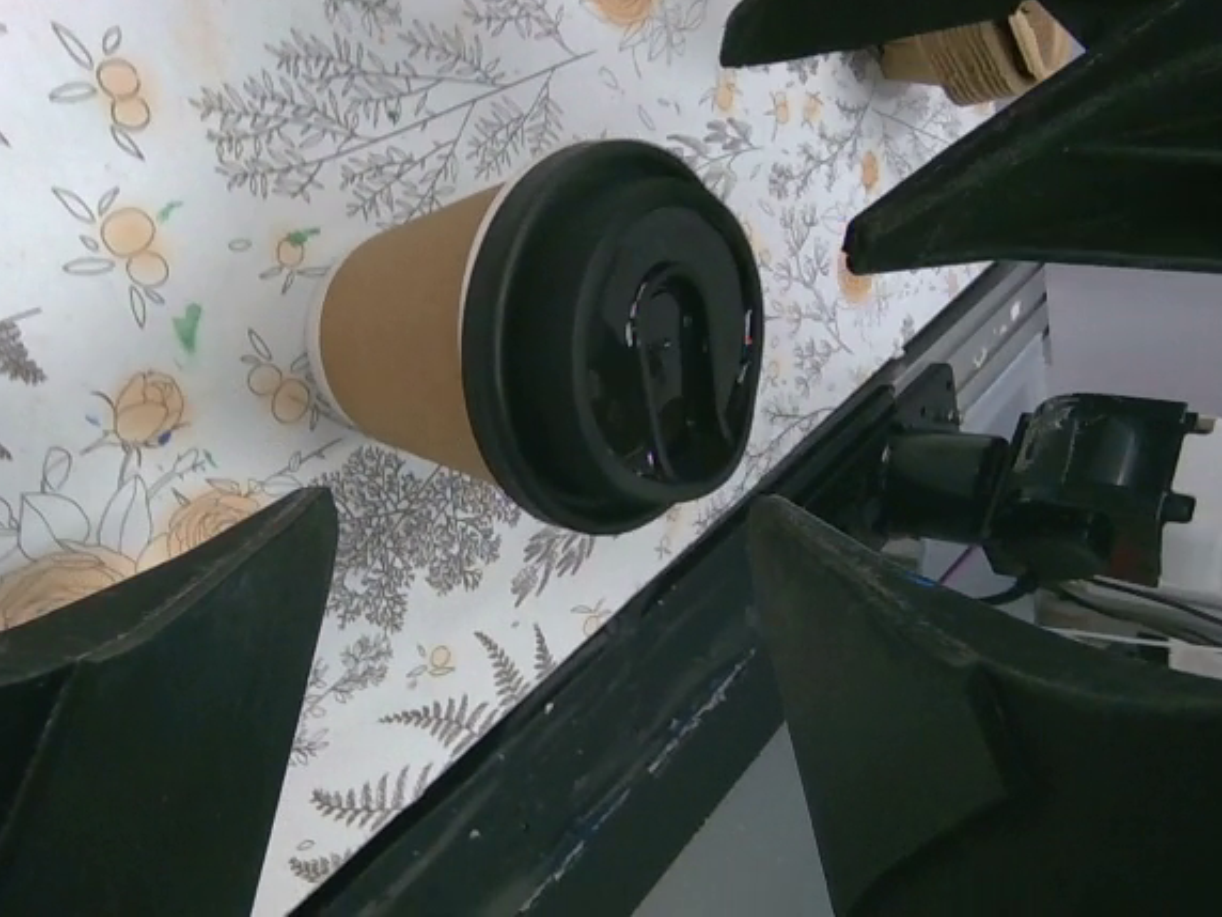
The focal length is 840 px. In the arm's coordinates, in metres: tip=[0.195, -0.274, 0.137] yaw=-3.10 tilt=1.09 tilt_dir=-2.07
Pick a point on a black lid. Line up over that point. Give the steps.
Black lid: at (629, 334)
Going straight down, the gripper lands at: (251, 471)
Gap right in the picture ≈ 0.028 m
Gap up in the picture ≈ 0.033 m
Picture right, in the arm's axes = (cos(yaw), sin(yaw)) = (cos(-3.10), sin(-3.10)) = (-0.999, -0.042)
Picture up, in the arm's axes = (-sin(yaw), cos(yaw)) = (0.042, -0.999)
Move = gap right · picture right + gap up · picture up = 0.028 · (-0.999, -0.042) + 0.033 · (0.042, -0.999) = (-0.027, -0.034) m
Target = tip + move = (0.195, -0.274) + (-0.027, -0.034) = (0.168, -0.308) m
Distance to move = √((-0.027)² + (-0.034)²) = 0.043 m
Lined up to begin with (within 0.02 m)? 0.043 ≥ 0.02, so no
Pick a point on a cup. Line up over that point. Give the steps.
Cup: at (417, 340)
Going straight down, the gripper lands at: (251, 471)
Gap right in the picture ≈ 0.004 m
Gap up in the picture ≈ 0.033 m
Picture right, in the arm's axes = (cos(yaw), sin(yaw)) = (cos(-3.10), sin(-3.10)) = (-0.999, -0.042)
Picture up, in the arm's axes = (-sin(yaw), cos(yaw)) = (0.042, -0.999)
Move = gap right · picture right + gap up · picture up = 0.004 · (-0.999, -0.042) + 0.033 · (0.042, -0.999) = (-0.003, -0.033) m
Target = tip + move = (0.195, -0.274) + (-0.003, -0.033) = (0.192, -0.307) m
Distance to move = √((-0.003)² + (-0.033)²) = 0.033 m
Lined up to begin with (within 0.02 m)? 0.033 ≥ 0.02, so no
